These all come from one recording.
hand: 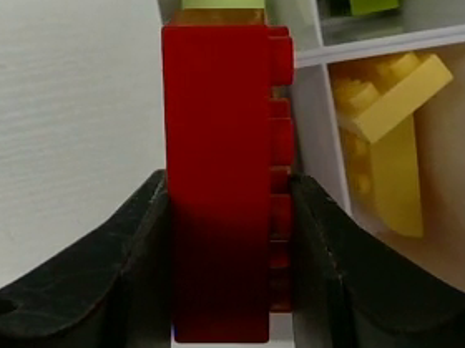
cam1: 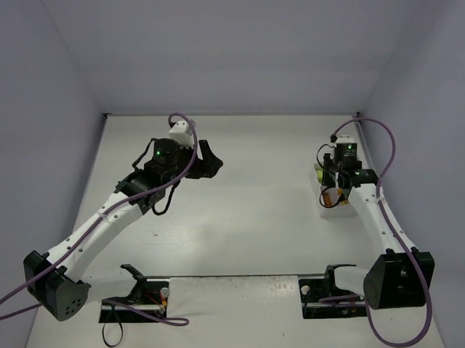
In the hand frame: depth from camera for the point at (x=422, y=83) 190 mm.
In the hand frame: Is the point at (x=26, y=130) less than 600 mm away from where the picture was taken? Yep.
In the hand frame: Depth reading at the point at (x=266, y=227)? 123 mm.
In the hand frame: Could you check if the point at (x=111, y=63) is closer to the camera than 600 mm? Yep.
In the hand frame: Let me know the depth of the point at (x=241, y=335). 129 mm.
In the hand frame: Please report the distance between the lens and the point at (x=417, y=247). 273 mm.
